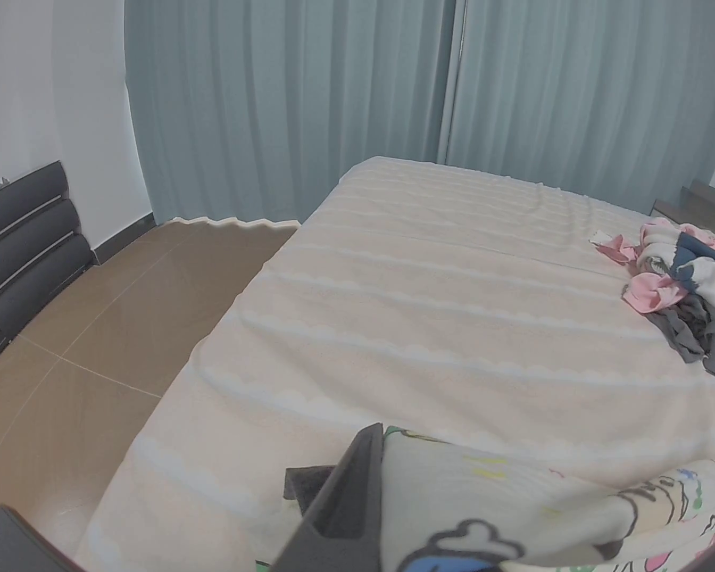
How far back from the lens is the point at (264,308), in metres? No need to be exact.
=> 0.29 m
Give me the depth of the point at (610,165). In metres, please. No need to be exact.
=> 0.96 m
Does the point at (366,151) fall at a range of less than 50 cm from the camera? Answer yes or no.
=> no
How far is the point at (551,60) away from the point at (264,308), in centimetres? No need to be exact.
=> 141 cm
